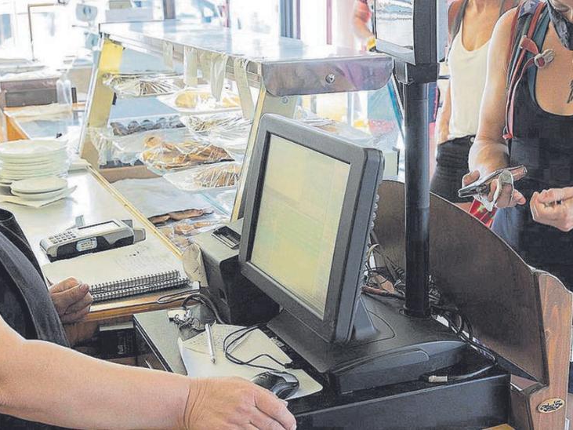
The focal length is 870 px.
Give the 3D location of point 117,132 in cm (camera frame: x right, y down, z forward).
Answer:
(-63, -31, 322)

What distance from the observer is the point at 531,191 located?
1844 mm

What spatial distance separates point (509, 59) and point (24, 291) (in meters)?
1.16

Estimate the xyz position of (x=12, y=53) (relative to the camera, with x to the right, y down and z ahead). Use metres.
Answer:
(-1.53, -0.90, 4.83)

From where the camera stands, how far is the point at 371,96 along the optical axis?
2.26m

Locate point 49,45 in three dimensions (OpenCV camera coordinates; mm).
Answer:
(-1364, -973, 5002)

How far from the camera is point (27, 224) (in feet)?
8.40

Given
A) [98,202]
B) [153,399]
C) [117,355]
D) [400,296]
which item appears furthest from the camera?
[98,202]

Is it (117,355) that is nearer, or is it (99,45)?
(117,355)

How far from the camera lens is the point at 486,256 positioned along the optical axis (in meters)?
1.39

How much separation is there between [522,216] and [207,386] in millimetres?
893

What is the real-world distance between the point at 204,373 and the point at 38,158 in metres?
1.73

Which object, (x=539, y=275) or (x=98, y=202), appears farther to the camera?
(x=98, y=202)

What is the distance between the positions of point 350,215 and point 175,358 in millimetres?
461

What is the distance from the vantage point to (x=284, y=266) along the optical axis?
4.72 ft

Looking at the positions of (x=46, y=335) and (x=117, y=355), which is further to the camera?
(x=117, y=355)

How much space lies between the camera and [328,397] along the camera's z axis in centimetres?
129

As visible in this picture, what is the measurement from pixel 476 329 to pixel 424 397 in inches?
7.8

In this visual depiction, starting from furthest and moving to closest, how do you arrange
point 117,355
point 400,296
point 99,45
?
point 99,45
point 117,355
point 400,296

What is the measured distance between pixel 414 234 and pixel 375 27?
1.23ft

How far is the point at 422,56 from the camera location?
135 centimetres

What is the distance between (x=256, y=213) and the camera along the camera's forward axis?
60.5 inches

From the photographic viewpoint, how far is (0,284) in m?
1.32
